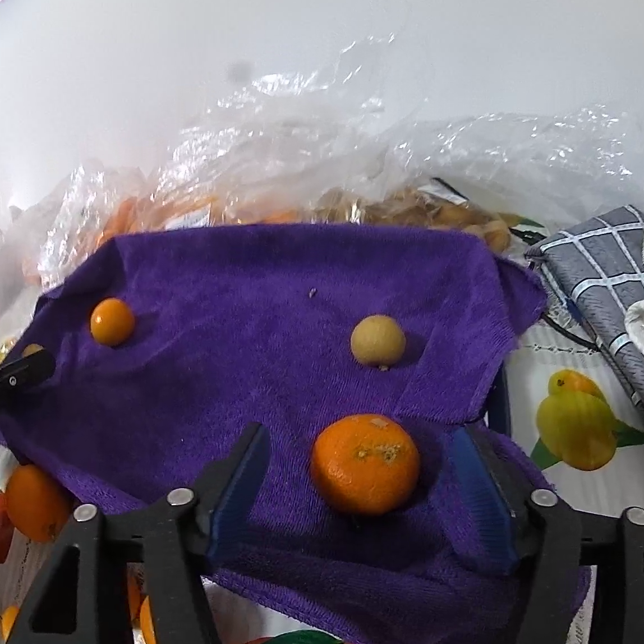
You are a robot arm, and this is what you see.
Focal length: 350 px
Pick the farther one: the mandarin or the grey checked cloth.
The grey checked cloth.
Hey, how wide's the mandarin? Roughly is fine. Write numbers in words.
Four centimetres.
